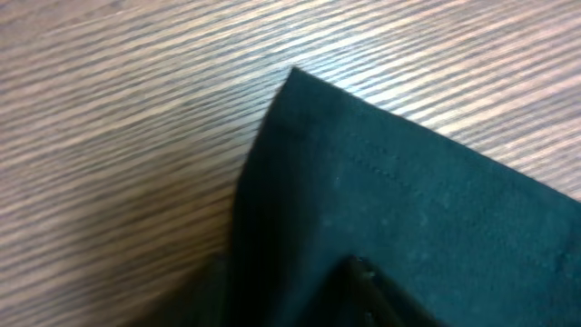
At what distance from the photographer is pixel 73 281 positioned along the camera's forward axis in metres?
0.10

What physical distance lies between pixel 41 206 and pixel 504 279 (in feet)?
0.53

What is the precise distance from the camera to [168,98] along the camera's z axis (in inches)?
4.12

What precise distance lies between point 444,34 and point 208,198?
10.9 centimetres

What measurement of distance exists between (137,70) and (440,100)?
112 millimetres

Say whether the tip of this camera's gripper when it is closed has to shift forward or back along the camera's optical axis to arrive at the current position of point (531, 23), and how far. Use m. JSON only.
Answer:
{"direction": "forward", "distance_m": 0.021}

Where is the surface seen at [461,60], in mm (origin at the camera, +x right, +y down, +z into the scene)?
(66, -40, 113)

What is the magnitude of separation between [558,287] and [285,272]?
0.317ft

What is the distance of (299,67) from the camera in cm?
10.9

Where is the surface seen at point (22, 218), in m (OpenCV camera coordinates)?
(-0.091, 0.018, 0.099)

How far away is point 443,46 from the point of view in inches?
4.45

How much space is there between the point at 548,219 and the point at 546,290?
0.081 feet

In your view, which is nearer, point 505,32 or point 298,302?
point 298,302

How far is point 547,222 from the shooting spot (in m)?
0.10

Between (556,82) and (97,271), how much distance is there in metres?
0.18

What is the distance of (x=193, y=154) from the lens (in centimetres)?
10.4

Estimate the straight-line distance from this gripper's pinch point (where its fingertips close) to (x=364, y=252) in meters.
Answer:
0.03

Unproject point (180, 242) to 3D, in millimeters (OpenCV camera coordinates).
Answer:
(-39, 27, 102)

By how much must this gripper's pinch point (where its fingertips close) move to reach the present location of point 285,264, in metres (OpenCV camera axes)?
(-0.001, -0.001, 0.001)

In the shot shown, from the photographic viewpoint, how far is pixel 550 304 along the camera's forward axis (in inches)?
4.04

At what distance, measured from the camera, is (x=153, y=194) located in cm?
10.2

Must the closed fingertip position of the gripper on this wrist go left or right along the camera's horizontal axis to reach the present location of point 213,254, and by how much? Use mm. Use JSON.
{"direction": "left", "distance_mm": 26}

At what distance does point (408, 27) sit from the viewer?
11.2 centimetres
